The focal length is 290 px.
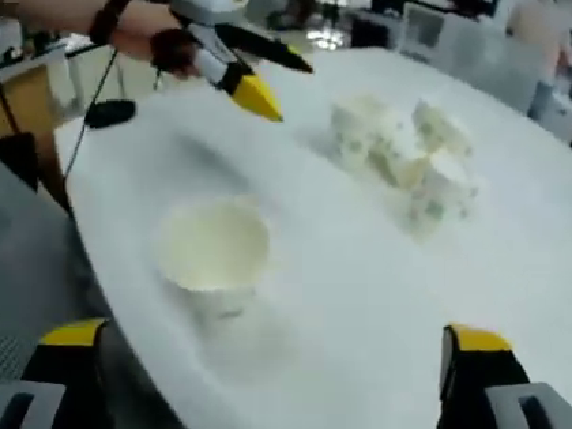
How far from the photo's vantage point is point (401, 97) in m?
0.602

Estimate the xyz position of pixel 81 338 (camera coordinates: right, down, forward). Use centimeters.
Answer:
(-7.2, 4.6, 7.8)

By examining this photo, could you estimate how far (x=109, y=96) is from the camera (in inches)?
83.44

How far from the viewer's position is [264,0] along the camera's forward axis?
13.686ft

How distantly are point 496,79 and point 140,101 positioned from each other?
115.1 centimetres

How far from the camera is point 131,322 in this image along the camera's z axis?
0.654 ft

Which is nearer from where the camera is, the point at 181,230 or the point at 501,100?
the point at 181,230

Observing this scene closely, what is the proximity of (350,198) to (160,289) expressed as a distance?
0.226 m

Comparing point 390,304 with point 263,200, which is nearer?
point 390,304

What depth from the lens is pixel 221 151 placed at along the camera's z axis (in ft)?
1.232

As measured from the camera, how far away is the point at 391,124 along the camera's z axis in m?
0.336

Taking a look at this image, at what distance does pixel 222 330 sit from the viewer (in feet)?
0.681

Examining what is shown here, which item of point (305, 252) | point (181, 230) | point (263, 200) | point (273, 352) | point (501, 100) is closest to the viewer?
point (181, 230)

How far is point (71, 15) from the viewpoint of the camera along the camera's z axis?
18.6cm

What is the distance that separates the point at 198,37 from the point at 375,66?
2.420 feet

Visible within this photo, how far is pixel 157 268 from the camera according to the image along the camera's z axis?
0.785 ft

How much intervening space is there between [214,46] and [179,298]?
0.748ft

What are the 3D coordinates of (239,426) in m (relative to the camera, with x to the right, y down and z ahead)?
(-0.029, 0.144, 0.155)

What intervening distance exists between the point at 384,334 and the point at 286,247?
0.120 m

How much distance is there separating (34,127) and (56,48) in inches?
20.03

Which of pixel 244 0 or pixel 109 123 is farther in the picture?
pixel 109 123

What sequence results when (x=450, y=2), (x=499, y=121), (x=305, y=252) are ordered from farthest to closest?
(x=450, y=2)
(x=499, y=121)
(x=305, y=252)

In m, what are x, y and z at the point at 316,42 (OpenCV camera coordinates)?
(0.518, -2.726, 4.023)
